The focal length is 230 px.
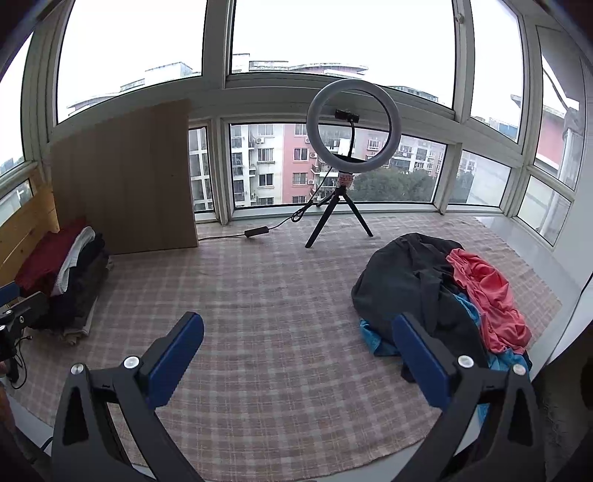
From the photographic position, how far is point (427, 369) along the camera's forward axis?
6.9 centimetres

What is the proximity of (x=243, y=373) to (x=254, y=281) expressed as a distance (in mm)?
222

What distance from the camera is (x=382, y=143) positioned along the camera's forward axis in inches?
27.89

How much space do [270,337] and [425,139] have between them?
85.6cm

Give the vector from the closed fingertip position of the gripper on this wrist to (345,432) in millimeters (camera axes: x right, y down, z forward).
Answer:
(69, 232, 115)

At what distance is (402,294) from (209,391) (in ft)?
1.273

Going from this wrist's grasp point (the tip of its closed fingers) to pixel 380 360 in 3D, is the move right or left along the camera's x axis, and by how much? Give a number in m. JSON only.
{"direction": "right", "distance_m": 0.145}

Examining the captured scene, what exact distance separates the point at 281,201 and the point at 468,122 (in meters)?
0.835

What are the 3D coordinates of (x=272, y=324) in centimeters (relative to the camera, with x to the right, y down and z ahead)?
(-4.8, 14.5, 41.0)

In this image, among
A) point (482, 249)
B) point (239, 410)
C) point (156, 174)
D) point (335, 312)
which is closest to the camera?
point (239, 410)

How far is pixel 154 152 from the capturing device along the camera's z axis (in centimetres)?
47.1

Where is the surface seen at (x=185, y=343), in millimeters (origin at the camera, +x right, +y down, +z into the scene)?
(-50, 42, 86)

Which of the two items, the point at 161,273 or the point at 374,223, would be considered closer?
the point at 161,273

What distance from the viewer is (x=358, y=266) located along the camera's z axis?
1.846ft

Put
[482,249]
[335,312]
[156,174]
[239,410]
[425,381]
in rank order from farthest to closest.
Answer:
[482,249] → [156,174] → [335,312] → [239,410] → [425,381]

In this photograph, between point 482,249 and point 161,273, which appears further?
point 482,249

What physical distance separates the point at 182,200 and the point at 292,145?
0.372 metres

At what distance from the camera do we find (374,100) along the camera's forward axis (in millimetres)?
542

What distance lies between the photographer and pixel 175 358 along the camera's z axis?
7.6cm

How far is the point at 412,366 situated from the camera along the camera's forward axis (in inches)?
3.17

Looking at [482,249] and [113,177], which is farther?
[482,249]

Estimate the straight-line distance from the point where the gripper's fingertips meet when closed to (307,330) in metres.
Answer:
0.298

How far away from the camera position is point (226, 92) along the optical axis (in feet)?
1.535

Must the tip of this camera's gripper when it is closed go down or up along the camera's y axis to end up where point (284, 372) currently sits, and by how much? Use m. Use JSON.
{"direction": "down", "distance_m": 0.167}

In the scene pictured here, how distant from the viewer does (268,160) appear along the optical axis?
2.231 feet

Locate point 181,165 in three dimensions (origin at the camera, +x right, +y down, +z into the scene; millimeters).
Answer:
(-298, -209, 504)

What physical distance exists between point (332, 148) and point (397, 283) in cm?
48.2
